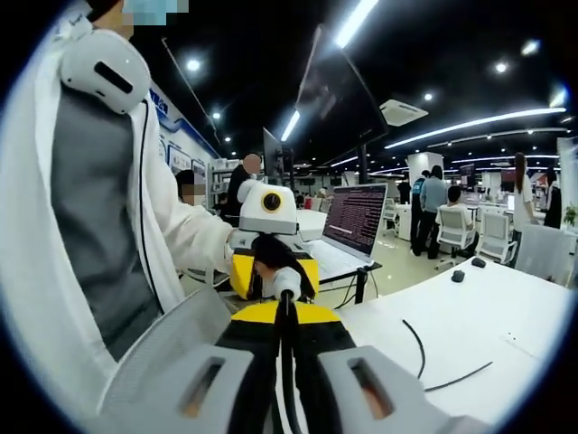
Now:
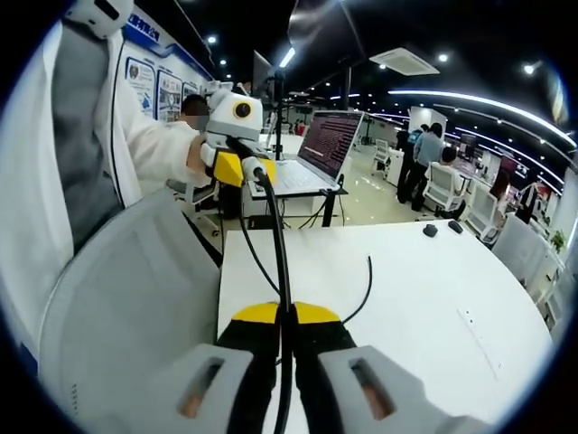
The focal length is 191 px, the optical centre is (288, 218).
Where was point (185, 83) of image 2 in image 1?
[194, 160]
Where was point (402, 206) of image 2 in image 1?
[419, 258]
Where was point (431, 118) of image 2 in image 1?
[428, 162]
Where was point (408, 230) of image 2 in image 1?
[437, 282]
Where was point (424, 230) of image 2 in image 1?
[452, 277]
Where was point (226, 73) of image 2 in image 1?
[231, 150]
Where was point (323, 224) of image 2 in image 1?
[357, 301]
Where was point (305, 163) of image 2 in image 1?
[333, 242]
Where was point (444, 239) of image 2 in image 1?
[472, 278]
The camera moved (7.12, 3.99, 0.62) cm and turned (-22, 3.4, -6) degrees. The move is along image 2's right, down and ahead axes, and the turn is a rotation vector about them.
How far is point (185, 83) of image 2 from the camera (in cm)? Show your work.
In image 1: (194, 160)
Lens distortion: too large to triangulate
Depth: about 224.1 cm
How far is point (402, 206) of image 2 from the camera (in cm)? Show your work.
In image 1: (419, 258)
Lens distortion: too large to triangulate
Depth: about 293.1 cm
